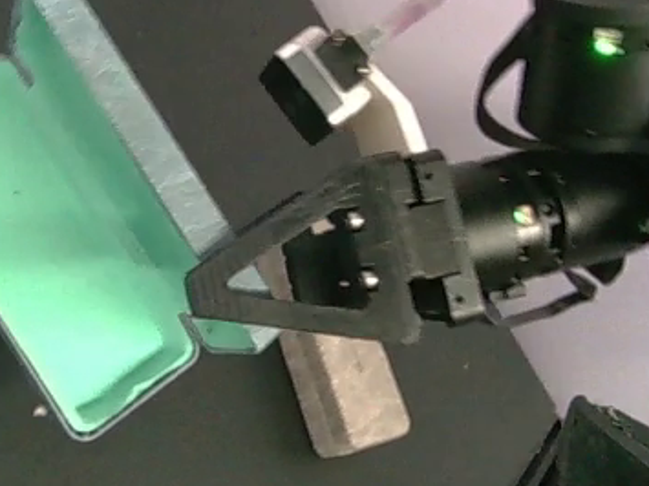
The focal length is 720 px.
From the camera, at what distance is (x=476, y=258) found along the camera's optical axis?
29.0 centimetres

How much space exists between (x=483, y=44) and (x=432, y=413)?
38.9cm

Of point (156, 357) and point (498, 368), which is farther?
point (498, 368)

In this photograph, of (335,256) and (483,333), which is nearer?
(335,256)

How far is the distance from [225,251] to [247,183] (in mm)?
303

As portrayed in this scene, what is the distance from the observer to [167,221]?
10.12 inches

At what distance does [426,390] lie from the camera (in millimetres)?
599

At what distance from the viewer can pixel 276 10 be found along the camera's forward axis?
706mm

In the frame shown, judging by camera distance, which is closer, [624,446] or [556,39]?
[624,446]

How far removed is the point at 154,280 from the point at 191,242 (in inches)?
2.33

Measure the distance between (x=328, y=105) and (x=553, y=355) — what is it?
58.5 cm

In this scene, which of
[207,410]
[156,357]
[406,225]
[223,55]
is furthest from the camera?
[223,55]

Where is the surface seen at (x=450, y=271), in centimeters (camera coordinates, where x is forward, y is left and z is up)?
(26.1, -4.3, -1.0)

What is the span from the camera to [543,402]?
2.409ft

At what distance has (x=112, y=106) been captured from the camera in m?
0.24

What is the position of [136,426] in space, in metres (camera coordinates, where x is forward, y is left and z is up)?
(0.380, 0.101, -0.098)

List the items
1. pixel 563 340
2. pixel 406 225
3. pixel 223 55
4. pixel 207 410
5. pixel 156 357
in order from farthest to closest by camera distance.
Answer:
1. pixel 563 340
2. pixel 223 55
3. pixel 207 410
4. pixel 156 357
5. pixel 406 225

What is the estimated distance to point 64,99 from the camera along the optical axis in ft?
0.87

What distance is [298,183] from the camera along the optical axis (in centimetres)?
59.5

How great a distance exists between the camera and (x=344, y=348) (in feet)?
1.59

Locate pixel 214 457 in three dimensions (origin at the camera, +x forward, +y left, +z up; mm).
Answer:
(411, 63, -121)

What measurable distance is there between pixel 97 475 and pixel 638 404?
23.57 inches

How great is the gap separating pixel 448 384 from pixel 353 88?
0.39 m
